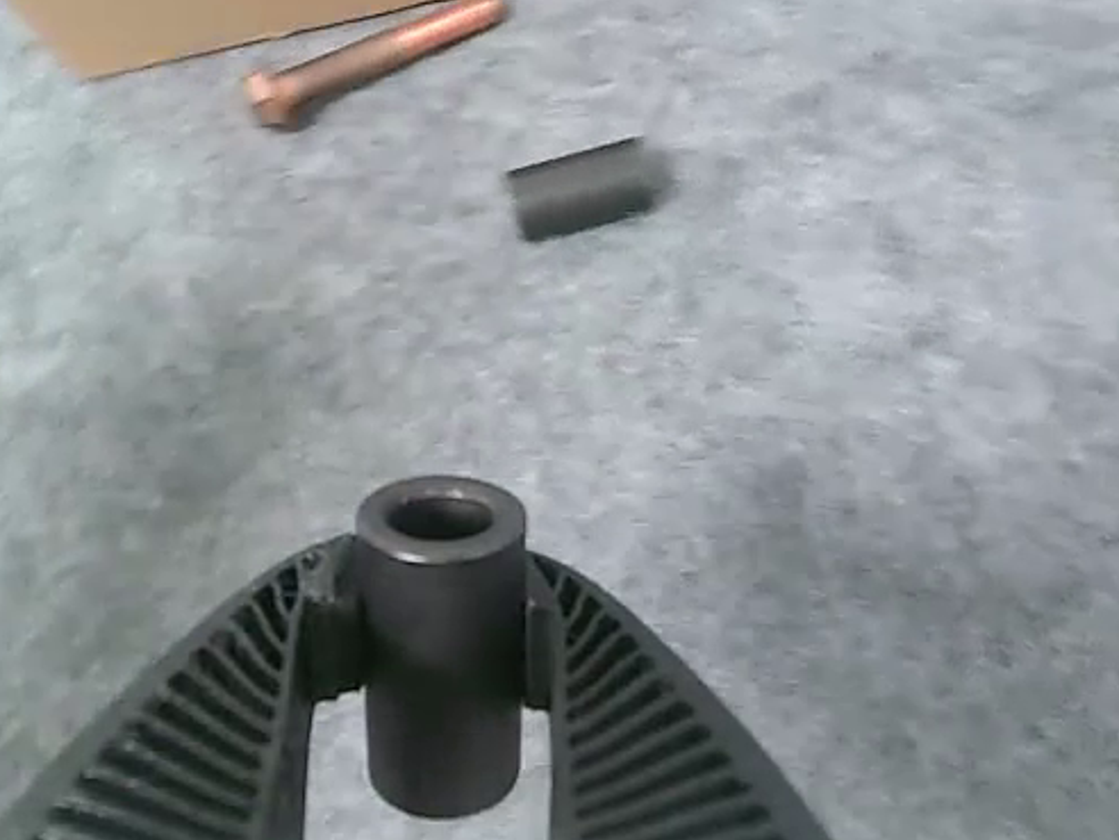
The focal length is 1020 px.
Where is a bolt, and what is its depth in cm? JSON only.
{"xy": [280, 96], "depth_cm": 27.5}
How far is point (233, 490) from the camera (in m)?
0.248
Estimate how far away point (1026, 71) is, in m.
0.250
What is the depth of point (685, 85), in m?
0.268
